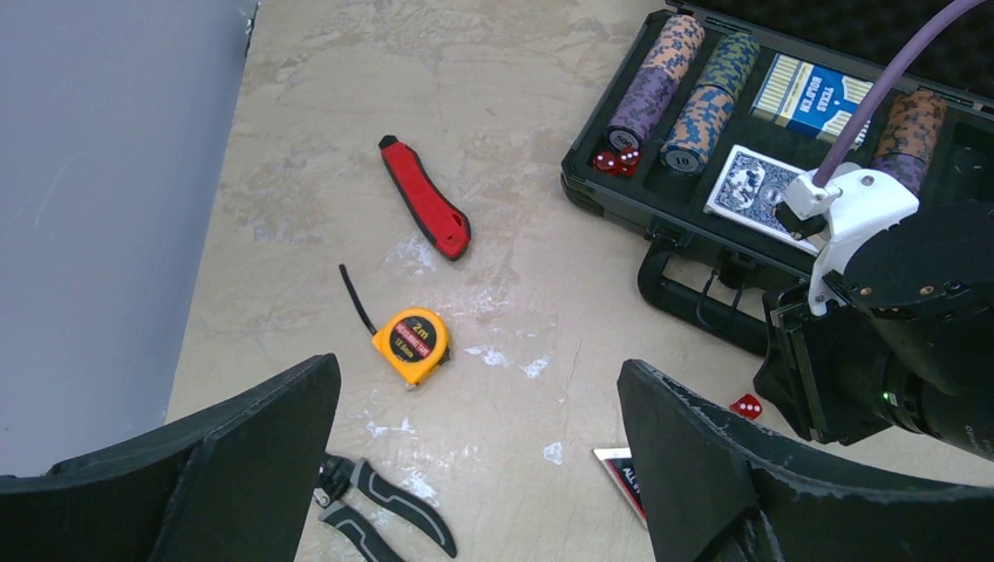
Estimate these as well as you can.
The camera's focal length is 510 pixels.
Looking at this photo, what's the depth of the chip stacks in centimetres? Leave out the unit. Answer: 43
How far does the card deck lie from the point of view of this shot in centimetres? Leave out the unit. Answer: 41
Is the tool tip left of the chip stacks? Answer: yep
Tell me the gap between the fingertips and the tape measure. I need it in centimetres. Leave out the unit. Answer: 28
